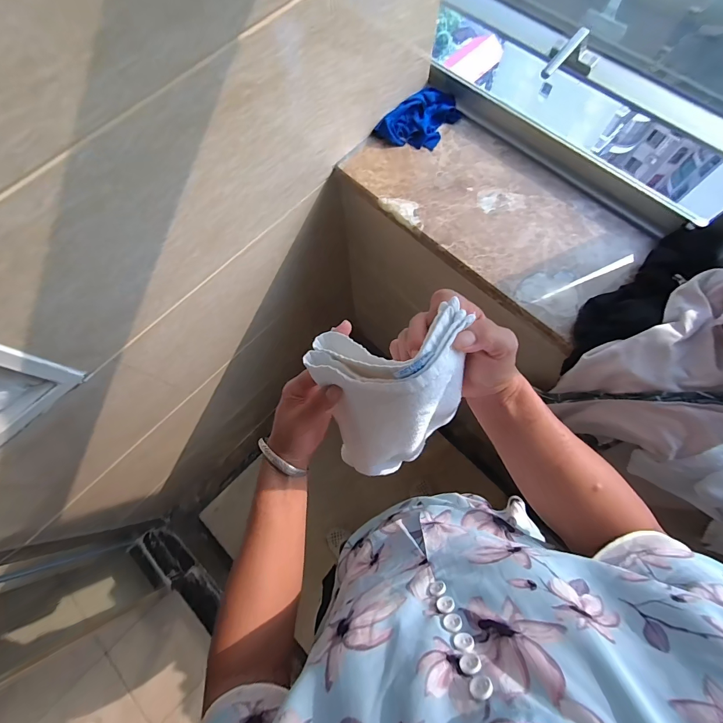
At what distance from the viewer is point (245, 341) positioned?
1066 mm

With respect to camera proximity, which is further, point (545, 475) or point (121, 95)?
point (121, 95)

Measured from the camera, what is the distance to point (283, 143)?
2.085 feet

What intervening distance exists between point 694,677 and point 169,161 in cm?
72.8

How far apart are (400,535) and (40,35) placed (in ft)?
2.025

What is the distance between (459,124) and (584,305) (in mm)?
509

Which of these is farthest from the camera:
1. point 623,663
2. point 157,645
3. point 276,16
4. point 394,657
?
point 157,645

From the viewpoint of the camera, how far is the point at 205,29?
42.5 centimetres

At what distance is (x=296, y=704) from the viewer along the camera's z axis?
0.230 metres

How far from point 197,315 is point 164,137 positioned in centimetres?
45.1

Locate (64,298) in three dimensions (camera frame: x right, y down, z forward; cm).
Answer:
(-47.9, -10.2, 56.5)

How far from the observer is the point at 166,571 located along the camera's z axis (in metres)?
1.629

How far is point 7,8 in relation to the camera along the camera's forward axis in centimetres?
31.0

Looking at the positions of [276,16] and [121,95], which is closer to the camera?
[121,95]

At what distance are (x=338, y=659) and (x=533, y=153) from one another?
3.039 ft

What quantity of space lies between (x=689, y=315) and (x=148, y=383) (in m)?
1.155

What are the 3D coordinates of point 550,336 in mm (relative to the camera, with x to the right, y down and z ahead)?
(345, -46, 640)

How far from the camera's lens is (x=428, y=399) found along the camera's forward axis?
0.918ft

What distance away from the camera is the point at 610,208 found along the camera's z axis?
702mm

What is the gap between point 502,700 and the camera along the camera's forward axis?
0.618 feet

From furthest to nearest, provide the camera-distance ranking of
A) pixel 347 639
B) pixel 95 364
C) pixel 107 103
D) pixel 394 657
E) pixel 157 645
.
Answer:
pixel 157 645 → pixel 95 364 → pixel 107 103 → pixel 347 639 → pixel 394 657

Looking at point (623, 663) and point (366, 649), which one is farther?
point (366, 649)

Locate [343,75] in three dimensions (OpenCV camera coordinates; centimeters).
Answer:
(-3.2, -51.9, 63.6)
